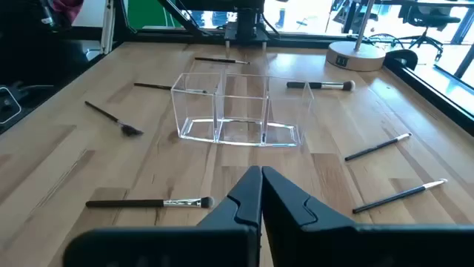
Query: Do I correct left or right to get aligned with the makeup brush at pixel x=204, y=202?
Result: left
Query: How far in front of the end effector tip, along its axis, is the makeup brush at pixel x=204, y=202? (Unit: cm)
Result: 12.4
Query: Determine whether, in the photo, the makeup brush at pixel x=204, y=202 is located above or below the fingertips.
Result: below
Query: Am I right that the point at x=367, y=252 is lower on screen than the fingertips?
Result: yes
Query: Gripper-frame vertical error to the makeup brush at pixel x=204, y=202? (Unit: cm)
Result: down 10.7
